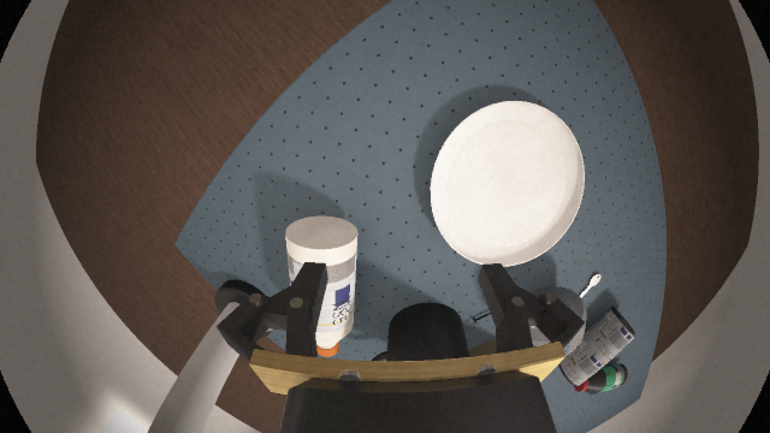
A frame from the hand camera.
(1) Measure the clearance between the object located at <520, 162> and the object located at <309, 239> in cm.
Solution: 6.6
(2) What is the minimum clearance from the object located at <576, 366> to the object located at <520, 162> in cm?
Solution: 19.0
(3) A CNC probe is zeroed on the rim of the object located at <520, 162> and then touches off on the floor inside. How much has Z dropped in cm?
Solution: 1.2
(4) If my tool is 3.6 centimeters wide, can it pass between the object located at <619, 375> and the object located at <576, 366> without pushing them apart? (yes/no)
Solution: Yes.
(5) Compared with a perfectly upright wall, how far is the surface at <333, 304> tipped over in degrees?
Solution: 57
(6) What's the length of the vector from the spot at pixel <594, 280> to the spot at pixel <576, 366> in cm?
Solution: 13.5
